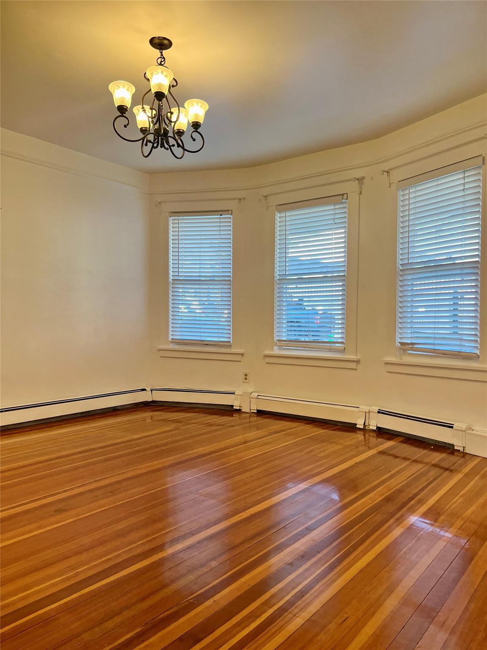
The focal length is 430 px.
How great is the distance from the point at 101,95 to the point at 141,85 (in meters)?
0.39

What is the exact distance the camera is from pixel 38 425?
4.57 m

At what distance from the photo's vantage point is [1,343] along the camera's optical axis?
4.33 m

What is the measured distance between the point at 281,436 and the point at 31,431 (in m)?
2.51

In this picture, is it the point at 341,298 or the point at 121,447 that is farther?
the point at 341,298

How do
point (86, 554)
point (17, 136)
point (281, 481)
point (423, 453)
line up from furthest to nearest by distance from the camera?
point (17, 136) → point (423, 453) → point (281, 481) → point (86, 554)

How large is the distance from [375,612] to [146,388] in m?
4.34

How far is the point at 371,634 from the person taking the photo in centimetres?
154

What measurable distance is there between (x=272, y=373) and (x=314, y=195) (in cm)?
216

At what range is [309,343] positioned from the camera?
5.02 metres

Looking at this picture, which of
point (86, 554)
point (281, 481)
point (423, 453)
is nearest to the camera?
point (86, 554)

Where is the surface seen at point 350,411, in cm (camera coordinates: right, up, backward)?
(115, -93, -463)

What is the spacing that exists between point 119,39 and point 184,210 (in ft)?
9.04

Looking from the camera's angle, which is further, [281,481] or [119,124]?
[119,124]

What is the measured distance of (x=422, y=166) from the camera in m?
4.13

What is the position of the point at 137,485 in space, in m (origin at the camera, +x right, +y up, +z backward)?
(-0.73, -1.09, -2.93)

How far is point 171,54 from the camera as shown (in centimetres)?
308

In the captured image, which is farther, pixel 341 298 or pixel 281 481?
pixel 341 298

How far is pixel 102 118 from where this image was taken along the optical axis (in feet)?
13.3

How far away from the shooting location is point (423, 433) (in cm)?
404

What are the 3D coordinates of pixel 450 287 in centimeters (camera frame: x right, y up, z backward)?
(190, 34, -393)

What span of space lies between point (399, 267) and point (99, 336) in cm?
351

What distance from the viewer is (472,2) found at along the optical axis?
2564 mm
